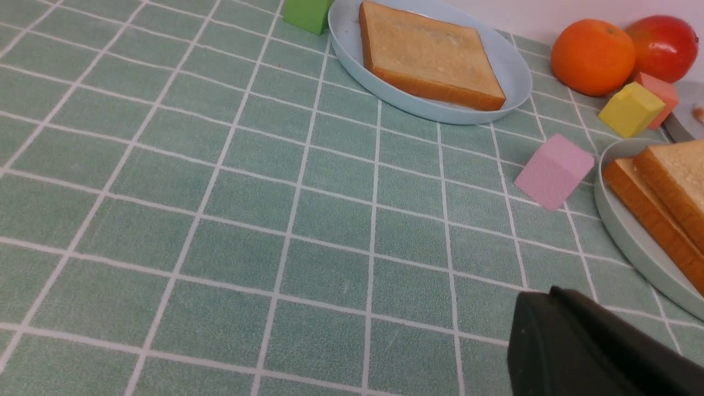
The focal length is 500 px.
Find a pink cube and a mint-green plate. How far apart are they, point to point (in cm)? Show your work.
Pink cube: at (561, 164), depth ~ 32.4 cm
Mint-green plate: at (639, 246), depth ~ 31.5 cm
Difference in the image plane ~ 7.0 cm
Depth difference = 32.4 - 31.5 = 0.9 cm
Straight-line distance = sqrt(difference in the image plane**2 + depth difference**2) = sqrt(7.0**2 + 0.9**2) = 7.1 cm
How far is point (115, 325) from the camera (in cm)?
20.4
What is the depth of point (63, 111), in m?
0.276
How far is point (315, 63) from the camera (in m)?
0.385
